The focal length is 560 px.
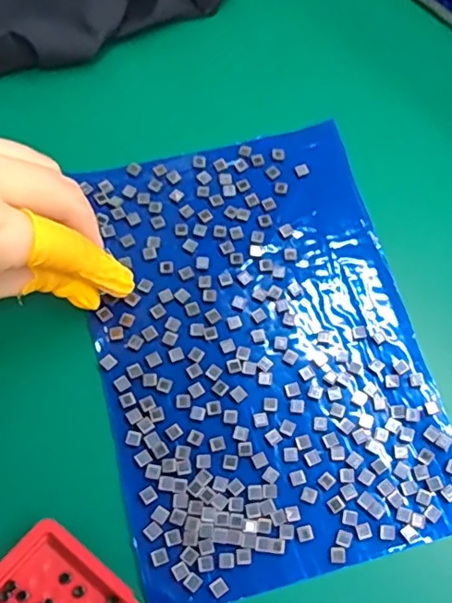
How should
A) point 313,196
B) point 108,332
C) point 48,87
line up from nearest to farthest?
point 108,332
point 313,196
point 48,87

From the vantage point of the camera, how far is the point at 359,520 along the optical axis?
226 millimetres

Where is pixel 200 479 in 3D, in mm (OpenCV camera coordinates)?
(-11, 80, 237)

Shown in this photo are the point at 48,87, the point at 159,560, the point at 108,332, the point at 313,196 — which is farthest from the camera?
the point at 48,87

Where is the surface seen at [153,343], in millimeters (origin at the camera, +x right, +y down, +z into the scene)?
(-33, 23, 270)

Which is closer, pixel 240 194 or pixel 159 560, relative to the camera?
pixel 159 560

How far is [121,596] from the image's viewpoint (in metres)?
0.21

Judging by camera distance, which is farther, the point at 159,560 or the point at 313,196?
the point at 313,196

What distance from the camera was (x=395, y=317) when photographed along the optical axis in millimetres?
272

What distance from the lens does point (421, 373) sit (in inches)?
10.11

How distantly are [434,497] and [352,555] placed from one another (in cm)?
4.5

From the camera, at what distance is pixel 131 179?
316 mm

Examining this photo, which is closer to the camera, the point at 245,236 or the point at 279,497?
the point at 279,497

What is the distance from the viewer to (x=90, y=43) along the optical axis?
35.1 cm

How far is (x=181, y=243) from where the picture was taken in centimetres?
29.7

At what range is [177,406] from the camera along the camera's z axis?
0.834 ft

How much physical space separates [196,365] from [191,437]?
35 millimetres

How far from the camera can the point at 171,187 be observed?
0.31 m

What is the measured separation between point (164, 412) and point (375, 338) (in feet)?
0.35

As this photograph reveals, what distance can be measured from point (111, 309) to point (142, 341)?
0.02 meters

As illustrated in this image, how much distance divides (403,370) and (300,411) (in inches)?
2.10

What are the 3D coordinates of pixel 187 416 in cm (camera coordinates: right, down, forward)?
(-1.7, 5.5, 25.2)

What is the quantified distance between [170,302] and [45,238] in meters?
0.08
